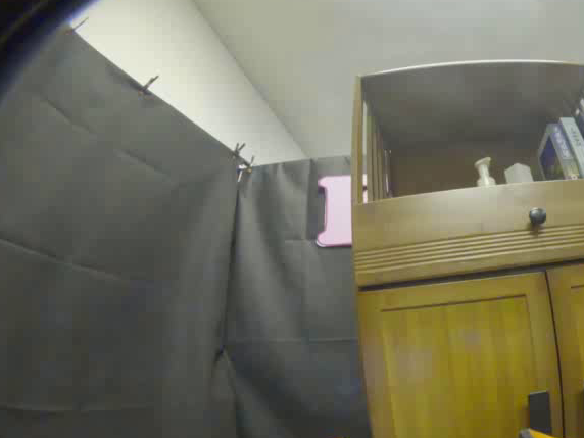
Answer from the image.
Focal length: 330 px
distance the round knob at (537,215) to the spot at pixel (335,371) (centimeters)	65
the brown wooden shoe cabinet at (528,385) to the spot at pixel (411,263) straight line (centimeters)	24
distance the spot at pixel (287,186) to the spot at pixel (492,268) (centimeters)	73
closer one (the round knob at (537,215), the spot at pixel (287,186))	round knob at (537,215)
